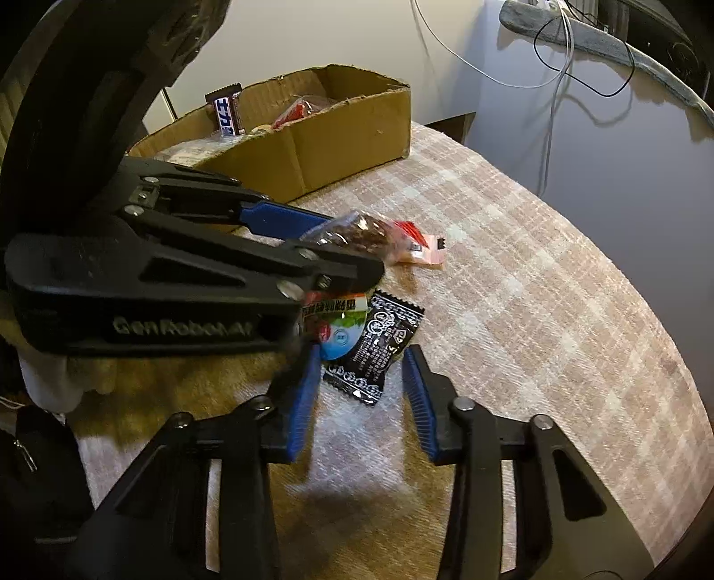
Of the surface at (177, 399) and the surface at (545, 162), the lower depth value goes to the surface at (177, 399).
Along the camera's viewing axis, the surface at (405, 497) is 9.1 centimetres out.
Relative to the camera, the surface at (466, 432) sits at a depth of 6.5 centimetres.
